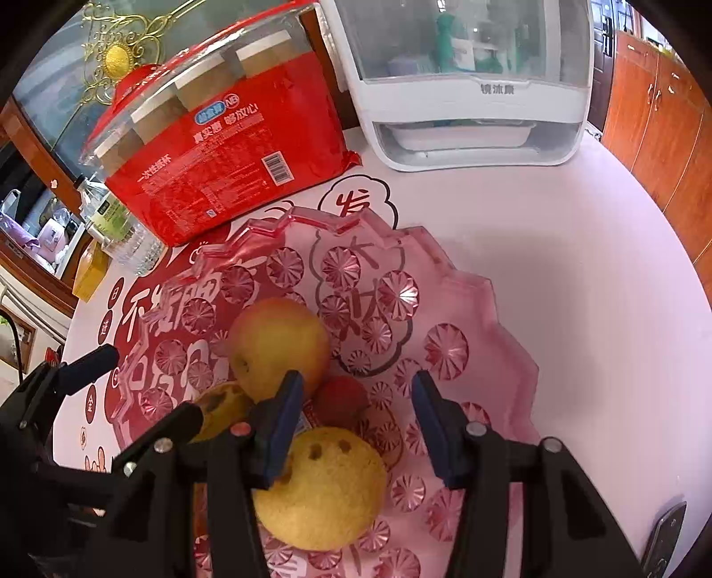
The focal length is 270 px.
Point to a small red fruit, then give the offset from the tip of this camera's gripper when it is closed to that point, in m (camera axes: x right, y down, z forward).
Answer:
[341, 400], offset (-0.010, 0.017, 0.018)

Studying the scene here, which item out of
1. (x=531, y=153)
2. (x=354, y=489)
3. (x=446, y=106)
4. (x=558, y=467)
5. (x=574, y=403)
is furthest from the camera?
(x=531, y=153)

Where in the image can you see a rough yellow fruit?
(325,485)

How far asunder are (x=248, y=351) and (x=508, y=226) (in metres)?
0.228

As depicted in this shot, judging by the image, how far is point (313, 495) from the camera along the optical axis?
0.314 ft

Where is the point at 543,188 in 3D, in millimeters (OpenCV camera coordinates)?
(197, -124, 219)

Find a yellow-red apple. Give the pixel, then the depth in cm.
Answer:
(278, 347), 13.2 cm

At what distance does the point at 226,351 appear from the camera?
204 millimetres

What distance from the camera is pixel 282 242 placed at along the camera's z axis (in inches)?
7.21

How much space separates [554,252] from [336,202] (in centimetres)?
22.0

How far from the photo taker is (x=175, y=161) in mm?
211

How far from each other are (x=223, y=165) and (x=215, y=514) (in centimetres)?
29.8

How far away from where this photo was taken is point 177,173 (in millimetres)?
223

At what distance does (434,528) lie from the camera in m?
0.094

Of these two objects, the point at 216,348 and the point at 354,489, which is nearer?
the point at 354,489

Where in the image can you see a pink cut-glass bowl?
(486, 286)

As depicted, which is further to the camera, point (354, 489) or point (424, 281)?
point (424, 281)

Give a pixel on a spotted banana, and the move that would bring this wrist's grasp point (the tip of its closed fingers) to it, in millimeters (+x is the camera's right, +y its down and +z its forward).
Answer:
(223, 409), offset (-92, 34, 30)

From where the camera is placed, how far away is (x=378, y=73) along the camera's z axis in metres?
0.164

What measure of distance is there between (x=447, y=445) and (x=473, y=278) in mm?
81

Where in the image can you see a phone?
[663,543]

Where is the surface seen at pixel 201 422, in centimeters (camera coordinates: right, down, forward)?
(-7.6, 5.7, 10.8)

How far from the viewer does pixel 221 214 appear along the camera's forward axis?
292mm
